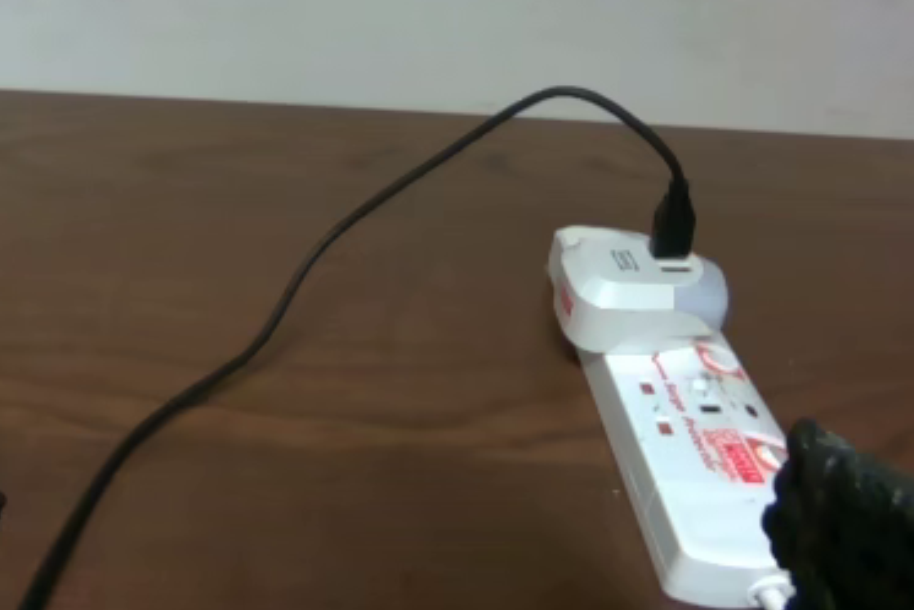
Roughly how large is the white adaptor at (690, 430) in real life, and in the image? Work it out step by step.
Physical span ≈ 15.8 cm
Endpoints: (615, 230), (756, 604)
Apparent span = √((756 − 615)² + (604 − 230)²) = 400 px
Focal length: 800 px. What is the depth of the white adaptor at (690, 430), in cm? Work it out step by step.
Distance = focal length × physical span / apparent span = 800 × 15.8 / 400 = 31.6 cm
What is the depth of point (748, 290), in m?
0.433
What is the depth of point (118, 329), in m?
0.381
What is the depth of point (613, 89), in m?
0.610
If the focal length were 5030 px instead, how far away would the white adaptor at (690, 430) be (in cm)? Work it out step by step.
Distance = focal length × physical span / apparent span = 5030 × 15.8 / 400 = 198.7 cm
